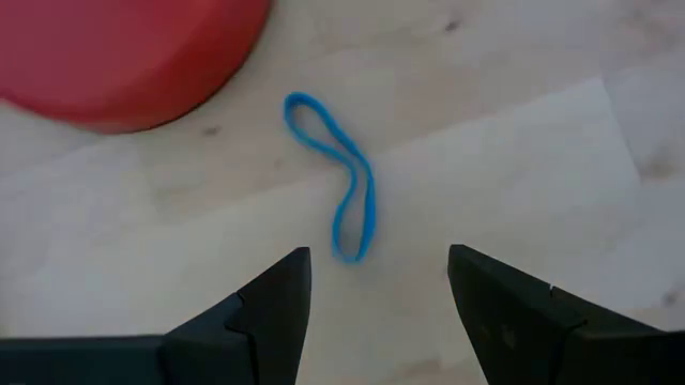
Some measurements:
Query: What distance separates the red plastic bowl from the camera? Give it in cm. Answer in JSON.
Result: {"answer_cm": 12.6}
